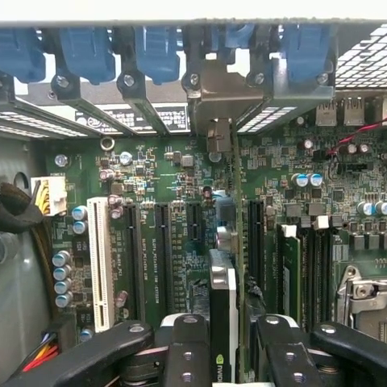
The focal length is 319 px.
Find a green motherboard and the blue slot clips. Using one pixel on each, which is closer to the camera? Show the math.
Green motherboard: pixel (339, 210), depth ~ 21.6 cm
Blue slot clips: pixel (157, 52), depth ~ 8.7 cm
Comparison: 8.7 < 21.6
Closer: blue slot clips
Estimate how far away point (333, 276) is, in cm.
21.9
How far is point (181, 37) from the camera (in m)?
0.09
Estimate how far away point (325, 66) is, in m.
0.10
